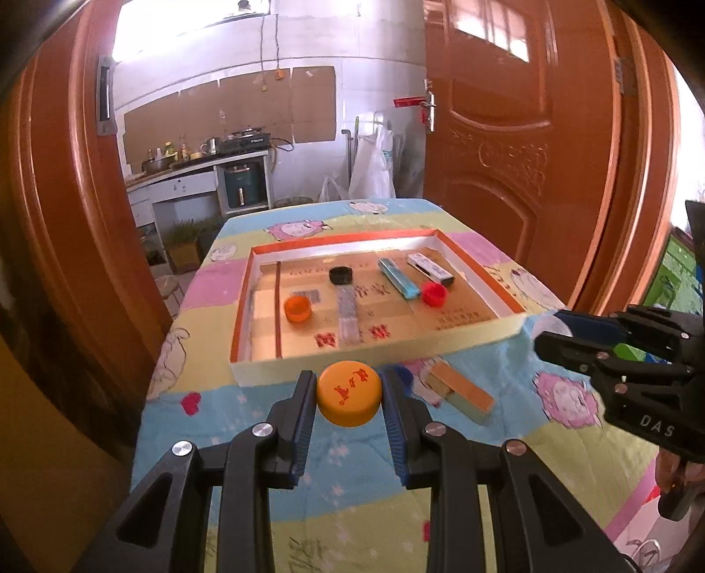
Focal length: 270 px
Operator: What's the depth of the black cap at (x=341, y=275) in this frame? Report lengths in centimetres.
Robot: 33.2 cm.
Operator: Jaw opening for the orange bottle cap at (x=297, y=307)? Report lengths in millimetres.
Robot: 29 mm.
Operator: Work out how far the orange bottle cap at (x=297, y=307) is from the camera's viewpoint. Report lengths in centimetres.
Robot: 28.6 cm.
